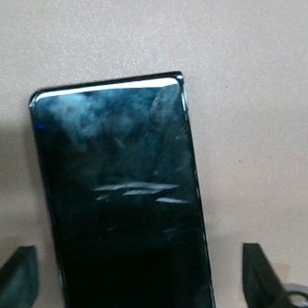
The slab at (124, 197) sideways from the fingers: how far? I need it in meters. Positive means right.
-0.008
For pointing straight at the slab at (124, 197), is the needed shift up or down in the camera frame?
up
